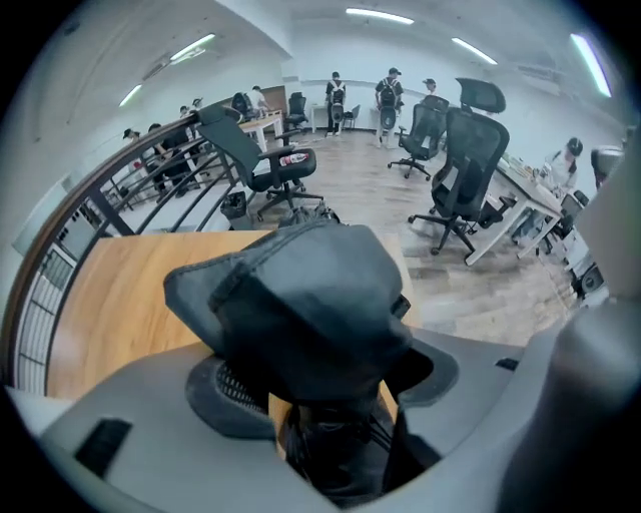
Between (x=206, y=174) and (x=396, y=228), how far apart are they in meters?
3.09

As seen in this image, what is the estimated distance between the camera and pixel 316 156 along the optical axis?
239.9 cm

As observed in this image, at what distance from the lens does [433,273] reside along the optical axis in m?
1.01

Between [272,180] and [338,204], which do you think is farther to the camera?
[338,204]

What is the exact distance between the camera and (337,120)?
3.17 metres

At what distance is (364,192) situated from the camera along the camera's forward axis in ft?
5.42

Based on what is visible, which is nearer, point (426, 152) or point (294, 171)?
point (294, 171)

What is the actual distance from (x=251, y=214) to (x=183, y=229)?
78.2cm

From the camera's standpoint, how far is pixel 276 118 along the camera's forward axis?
5.142 ft

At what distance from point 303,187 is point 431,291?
1.60 m

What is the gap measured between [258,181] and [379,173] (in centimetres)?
169.1

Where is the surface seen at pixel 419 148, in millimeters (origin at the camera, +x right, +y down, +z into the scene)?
(1281, -1392, 1555)

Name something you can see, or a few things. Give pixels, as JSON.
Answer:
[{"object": "umbrella", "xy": [301, 301]}]

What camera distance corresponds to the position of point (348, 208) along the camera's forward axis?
1.48 metres

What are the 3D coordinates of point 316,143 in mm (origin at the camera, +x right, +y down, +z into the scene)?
(-106, -2470, 2945)

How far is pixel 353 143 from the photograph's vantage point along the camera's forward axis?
291.4 cm

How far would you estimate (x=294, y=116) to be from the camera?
131.15 inches
